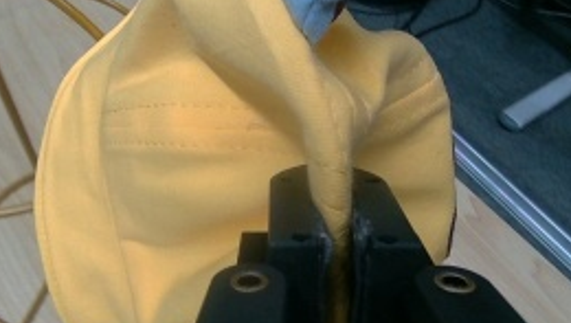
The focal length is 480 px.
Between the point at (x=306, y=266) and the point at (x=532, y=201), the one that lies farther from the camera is the point at (x=532, y=201).
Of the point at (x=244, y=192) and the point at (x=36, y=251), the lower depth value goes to the point at (x=244, y=192).
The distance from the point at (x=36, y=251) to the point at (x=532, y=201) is 122.8 cm.
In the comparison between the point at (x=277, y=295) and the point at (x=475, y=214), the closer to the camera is the point at (x=277, y=295).
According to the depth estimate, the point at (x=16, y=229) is 38.6 cm from the camera.
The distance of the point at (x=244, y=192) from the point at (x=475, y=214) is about 38.5 cm.
